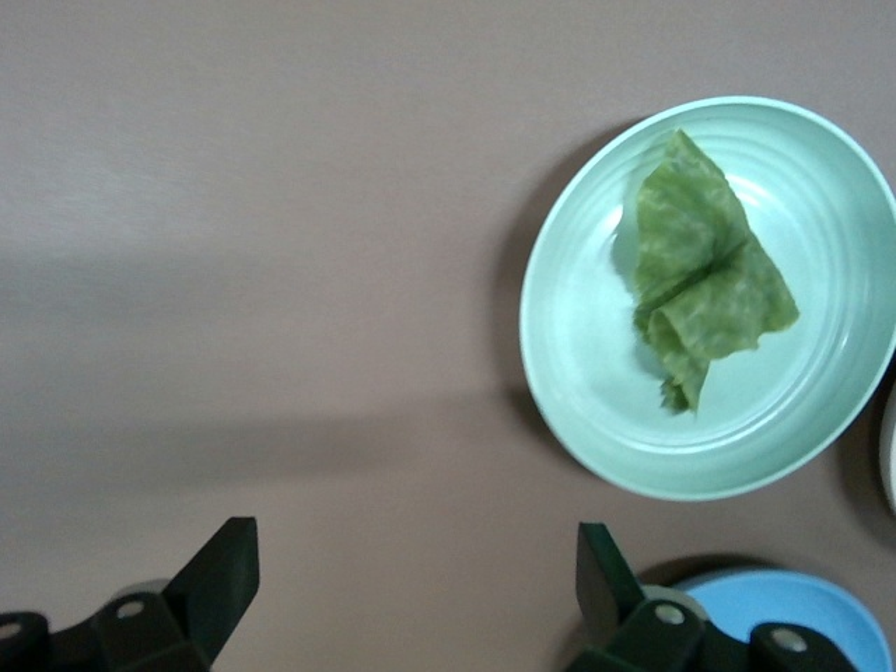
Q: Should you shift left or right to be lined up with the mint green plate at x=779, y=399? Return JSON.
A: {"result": "right"}
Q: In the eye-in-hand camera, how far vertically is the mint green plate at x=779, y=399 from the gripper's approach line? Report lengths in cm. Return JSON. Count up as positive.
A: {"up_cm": 1.8}
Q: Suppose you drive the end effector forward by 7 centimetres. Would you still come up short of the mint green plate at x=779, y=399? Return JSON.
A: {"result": true}
